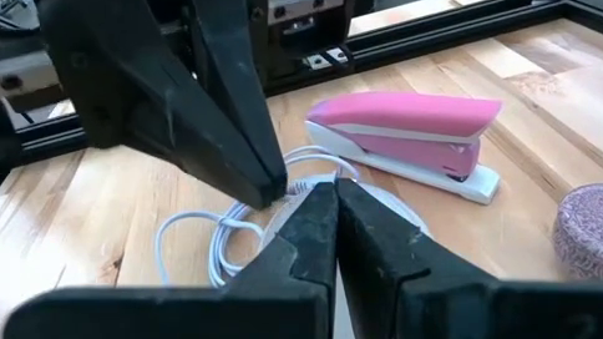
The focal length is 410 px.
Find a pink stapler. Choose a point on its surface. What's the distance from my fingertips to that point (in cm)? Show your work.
Where the fingertips would meet: at (338, 207), depth ≈ 10.9 cm
Pink stapler: at (405, 132), depth ≈ 28.6 cm
Forward = object depth - fingertip depth = 28.6 - 10.9 = 17.7 cm
Right of the fingertips ≈ 6.5 cm
Down from the fingertips ≈ -2.2 cm
Straight-line distance = √(forward² + right² + down²) = √(17.7² + 6.5² + (-2.2)²) = 19.0 cm
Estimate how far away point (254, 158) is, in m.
0.112
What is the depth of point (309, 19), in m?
0.188
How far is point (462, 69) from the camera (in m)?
0.438
